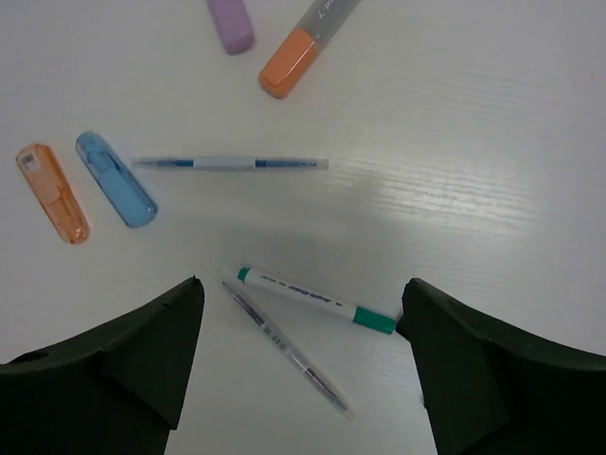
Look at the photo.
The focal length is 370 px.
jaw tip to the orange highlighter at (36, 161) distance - 0.268 m
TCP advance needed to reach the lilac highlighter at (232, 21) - 0.201 m
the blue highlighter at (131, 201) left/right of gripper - left
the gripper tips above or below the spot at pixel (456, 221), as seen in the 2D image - below
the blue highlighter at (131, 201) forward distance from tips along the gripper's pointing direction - 0.124 m
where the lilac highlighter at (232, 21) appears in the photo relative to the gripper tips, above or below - above
